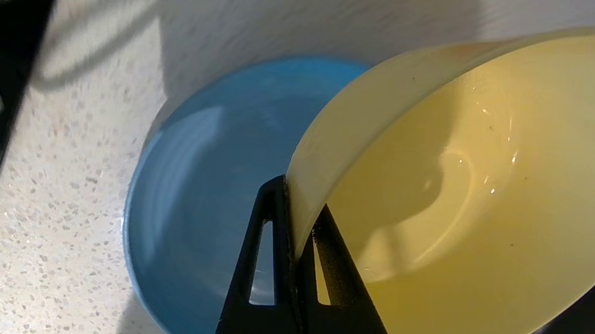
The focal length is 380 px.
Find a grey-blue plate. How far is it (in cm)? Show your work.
Pixel: (202, 198)
Edge pixels: (145, 307), (284, 58)
Size in the image = sqrt((284 - 145)^2 + (307 - 58)^2) = 285 px
True size: about 16.7 cm
Depth = focal length * true size / size in the image = 380 * 16.7 / 285 = 22.3 cm
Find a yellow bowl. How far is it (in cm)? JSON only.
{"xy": [457, 215], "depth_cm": 16.1}
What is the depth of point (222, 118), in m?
0.213
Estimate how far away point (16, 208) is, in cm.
22.1
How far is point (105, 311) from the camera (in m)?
0.254
